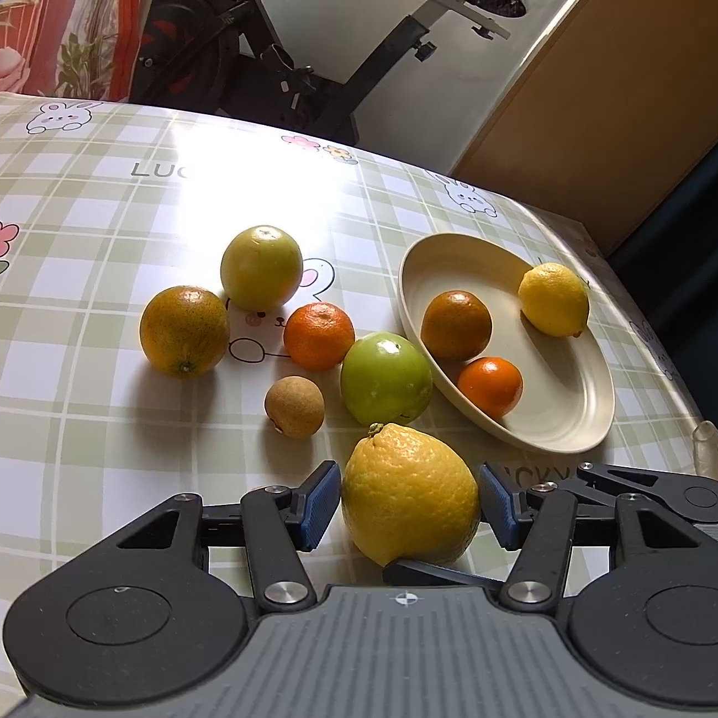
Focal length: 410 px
Q1. After a horizontal flip of the image, would the small brown fruit at [295, 407] sit on the right side of the tangerine at [491, 387]?
A1. Yes

Q2. The tangerine at [491, 387] sits toward which compass direction, west or east, if this photo was taken with the camera level and looking north?
A2. East

Q3. Does a band rising from the image's bottom edge touch the green apple at [386, 376] before it touches the yellow-green fruit at [262, 268]?
A3. Yes

Q4. With pixel x growing to the right, is the x of the small lemon at [554, 299] minus the x of the small brown fruit at [295, 407] negative or positive?
A4. Positive

